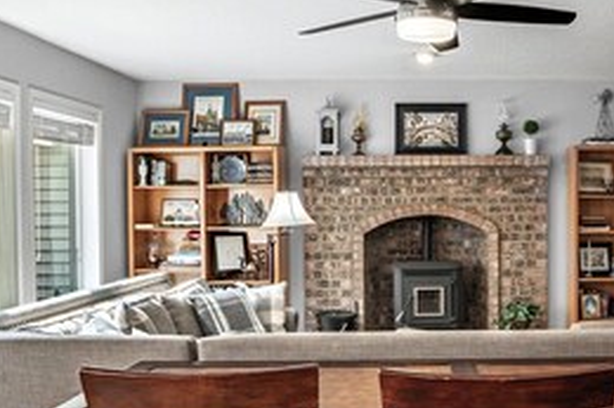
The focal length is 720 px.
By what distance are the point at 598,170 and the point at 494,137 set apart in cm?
91

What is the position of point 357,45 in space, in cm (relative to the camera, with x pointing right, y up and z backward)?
(35, 102, -471)

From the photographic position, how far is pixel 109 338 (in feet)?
8.60

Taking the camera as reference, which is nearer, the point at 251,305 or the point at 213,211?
the point at 251,305

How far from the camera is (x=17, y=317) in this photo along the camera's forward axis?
3.40m

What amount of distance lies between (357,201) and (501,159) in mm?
1225

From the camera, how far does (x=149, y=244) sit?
20.5 ft

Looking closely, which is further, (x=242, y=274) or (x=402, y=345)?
(x=242, y=274)

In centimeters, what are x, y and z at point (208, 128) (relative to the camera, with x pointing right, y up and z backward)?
(-76, 61, -616)

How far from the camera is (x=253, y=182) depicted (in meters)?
6.02

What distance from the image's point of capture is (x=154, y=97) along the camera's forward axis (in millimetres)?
6316

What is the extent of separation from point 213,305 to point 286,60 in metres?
1.91

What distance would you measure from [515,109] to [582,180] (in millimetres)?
810

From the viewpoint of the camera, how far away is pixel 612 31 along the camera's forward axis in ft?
13.4

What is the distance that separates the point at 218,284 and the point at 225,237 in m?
0.56

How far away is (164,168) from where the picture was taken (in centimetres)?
610

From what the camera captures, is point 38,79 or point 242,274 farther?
point 242,274

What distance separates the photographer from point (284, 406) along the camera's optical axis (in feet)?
4.69

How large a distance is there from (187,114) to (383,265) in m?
2.03

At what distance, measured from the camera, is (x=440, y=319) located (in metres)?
5.74

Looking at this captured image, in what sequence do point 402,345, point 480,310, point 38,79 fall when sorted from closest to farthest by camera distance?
1. point 402,345
2. point 38,79
3. point 480,310

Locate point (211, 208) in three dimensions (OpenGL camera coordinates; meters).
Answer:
(-0.74, -0.04, -6.12)

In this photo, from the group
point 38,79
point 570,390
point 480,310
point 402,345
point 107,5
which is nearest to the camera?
point 570,390
